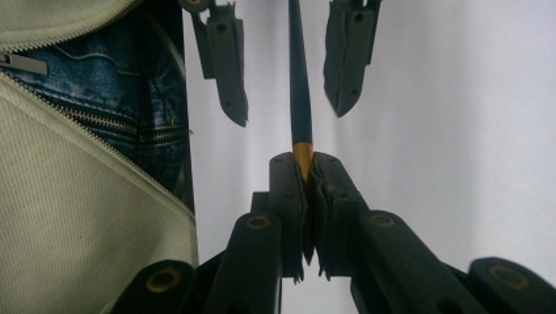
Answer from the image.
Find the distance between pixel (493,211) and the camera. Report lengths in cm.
19.4 centimetres.

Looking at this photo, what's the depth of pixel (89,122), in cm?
19.7 centimetres.

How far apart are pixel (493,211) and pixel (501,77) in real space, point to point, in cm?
8.9 centimetres.

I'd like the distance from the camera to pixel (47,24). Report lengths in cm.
18.3 centimetres.

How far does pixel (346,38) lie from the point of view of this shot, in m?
0.080 metres.

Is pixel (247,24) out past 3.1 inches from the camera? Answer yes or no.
Yes.

